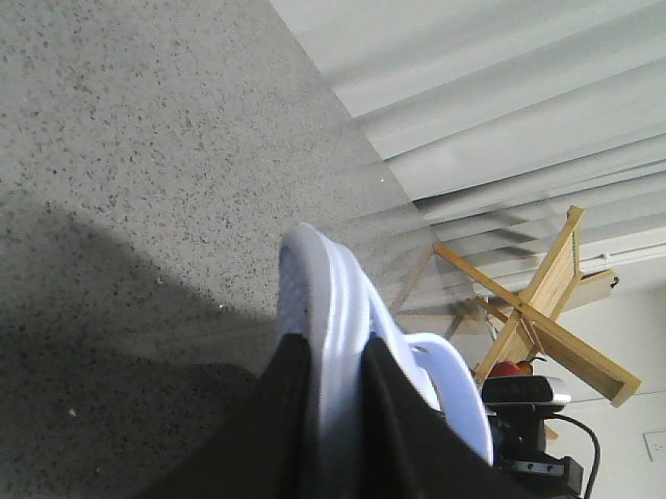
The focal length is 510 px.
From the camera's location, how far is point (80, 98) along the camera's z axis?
238 millimetres

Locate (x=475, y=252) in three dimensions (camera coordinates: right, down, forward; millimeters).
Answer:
(338, 56, 1230)

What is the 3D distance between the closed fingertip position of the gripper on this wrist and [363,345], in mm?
16

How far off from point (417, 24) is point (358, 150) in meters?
0.17

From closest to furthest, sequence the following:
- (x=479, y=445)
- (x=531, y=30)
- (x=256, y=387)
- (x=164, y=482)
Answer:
(x=164, y=482)
(x=256, y=387)
(x=479, y=445)
(x=531, y=30)

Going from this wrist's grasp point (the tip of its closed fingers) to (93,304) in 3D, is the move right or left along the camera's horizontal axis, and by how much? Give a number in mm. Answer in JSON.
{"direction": "left", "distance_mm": 100}

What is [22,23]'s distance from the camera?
0.22 m

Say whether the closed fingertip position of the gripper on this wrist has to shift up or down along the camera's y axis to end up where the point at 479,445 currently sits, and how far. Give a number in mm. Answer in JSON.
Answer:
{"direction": "down", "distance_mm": 50}

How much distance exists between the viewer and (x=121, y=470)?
210 mm

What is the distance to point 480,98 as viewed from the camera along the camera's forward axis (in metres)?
0.68

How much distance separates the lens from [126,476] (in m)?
0.21

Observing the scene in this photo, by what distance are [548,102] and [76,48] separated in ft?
2.13

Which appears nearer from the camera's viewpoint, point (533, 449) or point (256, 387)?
point (256, 387)

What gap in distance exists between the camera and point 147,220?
259 mm

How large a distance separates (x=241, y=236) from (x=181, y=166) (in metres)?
0.07

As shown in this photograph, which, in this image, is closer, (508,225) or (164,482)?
(164,482)

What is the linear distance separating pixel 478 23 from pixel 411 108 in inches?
5.94

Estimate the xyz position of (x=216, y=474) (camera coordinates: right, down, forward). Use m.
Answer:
(-0.015, 0.031, 0.064)

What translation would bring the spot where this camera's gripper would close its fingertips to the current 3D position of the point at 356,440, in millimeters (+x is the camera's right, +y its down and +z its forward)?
(5, 7, -18)

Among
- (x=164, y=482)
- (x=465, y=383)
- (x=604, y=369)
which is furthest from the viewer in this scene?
(x=604, y=369)

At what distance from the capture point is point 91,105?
242 millimetres

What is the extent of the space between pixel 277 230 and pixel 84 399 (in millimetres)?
211

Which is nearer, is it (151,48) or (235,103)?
(151,48)

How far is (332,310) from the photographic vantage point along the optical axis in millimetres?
112

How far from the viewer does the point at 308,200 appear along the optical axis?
468 millimetres

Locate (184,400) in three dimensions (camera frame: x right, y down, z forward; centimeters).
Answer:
(-7.3, 8.5, 25.4)

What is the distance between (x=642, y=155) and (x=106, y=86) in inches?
36.40
